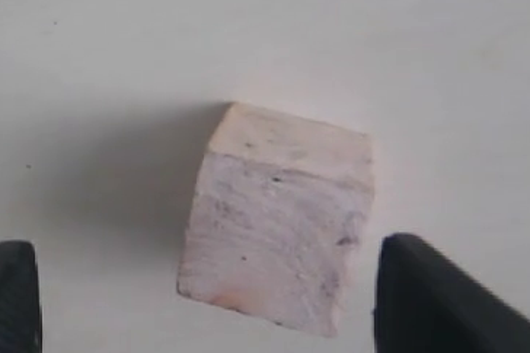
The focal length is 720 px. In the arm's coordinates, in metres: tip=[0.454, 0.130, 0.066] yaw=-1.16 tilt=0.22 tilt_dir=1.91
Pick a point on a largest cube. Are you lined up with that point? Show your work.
Largest cube: at (283, 193)
Spot straight below the gripper: (245, 184)
Error right in the picture: about 0.009 m
Error up in the picture: about -0.002 m
Picture right, in the arm's axes = (cos(yaw), sin(yaw)) = (cos(-1.16), sin(-1.16)) = (0.399, -0.917)
Picture up, in the arm's axes = (-sin(yaw), cos(yaw)) = (0.917, 0.399)
Move = error right * picture right + error up * picture up = 0.009 * (0.399, -0.917) + (-0.002) * (0.917, 0.399) = (0.002, -0.009) m
Target = tip + move = (0.454, 0.130) + (0.002, -0.009) = (0.456, 0.121) m
Distance to move = sqrt(0.002^2 + (-0.009)^2) = 0.009 m
Lined up (within 0.02 m)? 0.009 < 0.02, so yes
